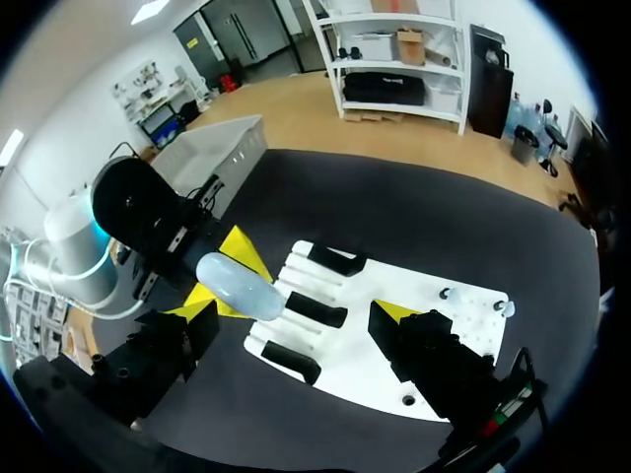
distance camera the box at (213, 148)
a: 16.1 cm
b: 89.4 cm
c: 50.5 cm
d: 28.5 cm
=> c
Let me know the depth of the case at (240, 287).
a: 6.0 cm
b: 10.4 cm
=> b
Relative to the camera, is the point at (278, 55) nearer than the point at (288, 260)?
a: No
b: Yes
=> a
What is the distance between the camera and the point at (294, 311)?
a: 20.7 cm
b: 35.9 cm
c: 62.2 cm
=> a
Which of the point at (415, 290) and the point at (366, 148) is at the greater distance from the camera?
a: the point at (415, 290)
b: the point at (366, 148)
=> b
The point at (338, 254) closer than the point at (196, 73)?
a: No
b: Yes
=> b
distance the point at (366, 148) and the box at (213, 148)
a: 85.0 cm
b: 124.2 cm
c: 181.3 cm
d: 58.2 cm
=> b
What's the as-the-crow-flies distance from the point at (278, 55) to the case at (240, 287)?
a: 909.4 cm
b: 192.7 cm
c: 418.6 cm
d: 88.7 cm
=> c
